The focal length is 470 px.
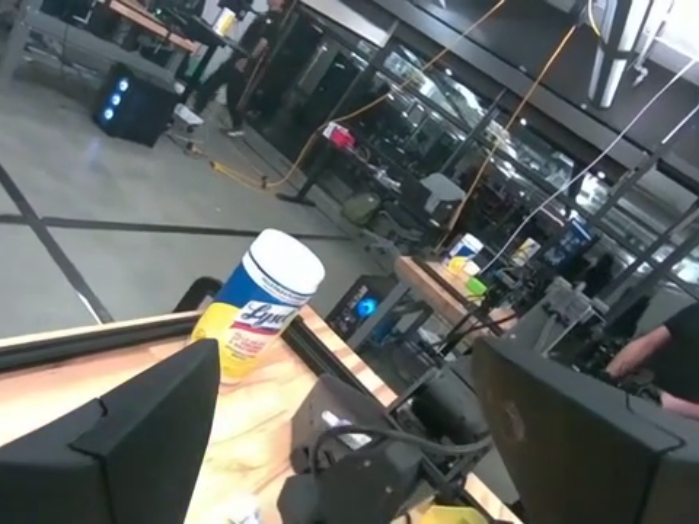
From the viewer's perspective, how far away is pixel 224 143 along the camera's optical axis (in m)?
5.055

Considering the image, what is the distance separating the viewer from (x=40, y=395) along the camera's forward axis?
45.9cm

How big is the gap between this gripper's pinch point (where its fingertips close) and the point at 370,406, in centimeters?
65.2

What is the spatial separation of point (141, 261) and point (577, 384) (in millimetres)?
2572

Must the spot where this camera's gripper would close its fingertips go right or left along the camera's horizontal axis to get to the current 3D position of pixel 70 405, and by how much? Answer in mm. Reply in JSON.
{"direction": "left", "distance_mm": 298}

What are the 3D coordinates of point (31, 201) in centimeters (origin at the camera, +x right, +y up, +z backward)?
(-155.4, 29.6, -216.5)

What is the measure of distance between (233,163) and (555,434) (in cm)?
492.0

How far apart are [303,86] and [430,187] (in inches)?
69.14

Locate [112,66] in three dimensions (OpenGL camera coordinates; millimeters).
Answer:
(-1760, 1458, -3356)

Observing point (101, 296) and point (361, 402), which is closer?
point (361, 402)

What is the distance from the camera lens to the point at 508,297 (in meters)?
2.296

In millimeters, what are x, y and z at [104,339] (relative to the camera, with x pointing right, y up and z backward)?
(-306, -97, -561)

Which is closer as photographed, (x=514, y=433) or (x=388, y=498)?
(x=514, y=433)

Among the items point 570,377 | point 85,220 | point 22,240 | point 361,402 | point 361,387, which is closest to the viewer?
point 570,377

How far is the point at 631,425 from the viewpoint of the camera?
0.068m

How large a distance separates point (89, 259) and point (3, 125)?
1.188 meters

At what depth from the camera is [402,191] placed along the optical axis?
4.742 m

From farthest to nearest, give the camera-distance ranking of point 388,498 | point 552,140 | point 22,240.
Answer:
point 552,140 → point 22,240 → point 388,498

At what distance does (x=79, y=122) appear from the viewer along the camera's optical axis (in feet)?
10.728

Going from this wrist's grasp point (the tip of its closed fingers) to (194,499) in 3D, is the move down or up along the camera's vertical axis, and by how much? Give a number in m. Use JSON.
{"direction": "down", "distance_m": 0.235}

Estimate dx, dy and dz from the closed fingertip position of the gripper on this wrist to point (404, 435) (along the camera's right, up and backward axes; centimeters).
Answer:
(4.5, -12.7, -29.2)

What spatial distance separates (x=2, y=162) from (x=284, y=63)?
11.221ft

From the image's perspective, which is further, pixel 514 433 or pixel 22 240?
pixel 22 240

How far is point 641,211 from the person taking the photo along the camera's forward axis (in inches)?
170.41

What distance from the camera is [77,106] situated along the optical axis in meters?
3.472

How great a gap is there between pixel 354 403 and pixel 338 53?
485.7cm

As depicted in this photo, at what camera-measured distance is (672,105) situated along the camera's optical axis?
4.210m
